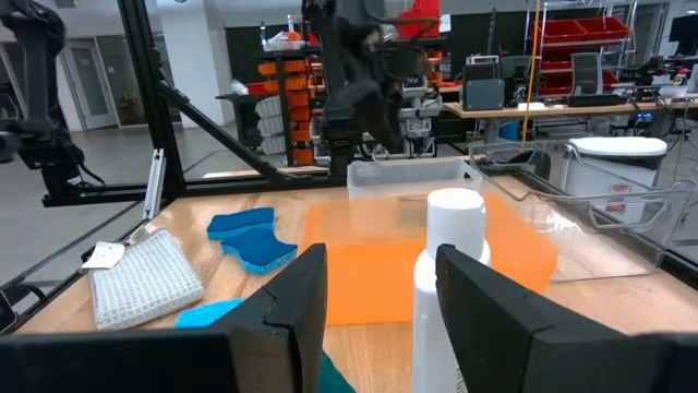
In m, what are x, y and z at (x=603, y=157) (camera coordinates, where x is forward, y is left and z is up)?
(0.580, -0.411, 0.065)

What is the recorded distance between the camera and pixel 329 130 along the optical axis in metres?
0.678

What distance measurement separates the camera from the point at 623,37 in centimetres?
337.4

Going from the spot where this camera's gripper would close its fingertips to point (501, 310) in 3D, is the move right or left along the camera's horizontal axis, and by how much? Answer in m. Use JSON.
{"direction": "right", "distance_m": 0.018}

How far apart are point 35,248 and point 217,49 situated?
9.684 feet

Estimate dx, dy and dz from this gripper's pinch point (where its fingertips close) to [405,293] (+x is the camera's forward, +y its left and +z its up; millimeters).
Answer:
(220, -37, -70)

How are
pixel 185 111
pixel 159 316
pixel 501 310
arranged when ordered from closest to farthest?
pixel 501 310 < pixel 159 316 < pixel 185 111

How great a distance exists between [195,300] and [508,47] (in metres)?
4.108

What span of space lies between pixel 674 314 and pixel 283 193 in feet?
1.990

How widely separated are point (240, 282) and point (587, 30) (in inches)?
163.84

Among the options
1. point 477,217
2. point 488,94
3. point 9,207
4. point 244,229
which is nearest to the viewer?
point 477,217

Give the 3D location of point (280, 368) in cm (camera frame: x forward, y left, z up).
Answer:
(5.6, 1.1, -2.7)

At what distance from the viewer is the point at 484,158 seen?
787 millimetres

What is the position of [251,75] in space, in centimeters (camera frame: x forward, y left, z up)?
(407.1, 117.5, 139.6)

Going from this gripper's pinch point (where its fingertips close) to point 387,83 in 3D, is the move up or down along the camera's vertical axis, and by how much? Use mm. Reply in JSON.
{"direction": "up", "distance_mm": 186}

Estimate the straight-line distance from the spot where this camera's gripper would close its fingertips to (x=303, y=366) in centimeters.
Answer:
4.6

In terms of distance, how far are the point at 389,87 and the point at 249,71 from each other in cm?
397.7

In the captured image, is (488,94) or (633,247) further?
(488,94)

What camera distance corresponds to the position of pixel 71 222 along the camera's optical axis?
2781 millimetres

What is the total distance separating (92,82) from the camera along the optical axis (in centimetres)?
422.1

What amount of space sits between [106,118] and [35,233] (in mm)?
2256

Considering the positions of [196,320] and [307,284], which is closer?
[307,284]

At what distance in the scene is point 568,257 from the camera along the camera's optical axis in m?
0.432

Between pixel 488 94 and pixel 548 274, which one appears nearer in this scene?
pixel 548 274

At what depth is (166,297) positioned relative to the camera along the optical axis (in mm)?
376

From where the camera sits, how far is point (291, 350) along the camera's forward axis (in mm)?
61

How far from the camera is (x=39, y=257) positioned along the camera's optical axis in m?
2.263
